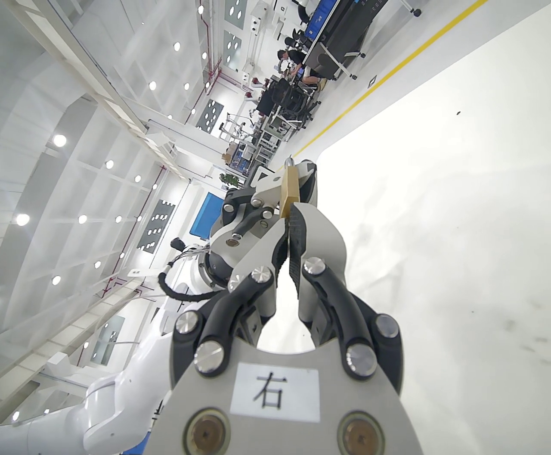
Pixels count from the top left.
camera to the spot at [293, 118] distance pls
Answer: 173.0 in
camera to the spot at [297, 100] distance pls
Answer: 161.8 in
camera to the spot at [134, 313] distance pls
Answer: 197.6 in
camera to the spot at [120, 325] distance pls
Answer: 190.9 in
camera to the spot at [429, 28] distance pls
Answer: 60.5 in
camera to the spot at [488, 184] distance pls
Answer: 6.7 in
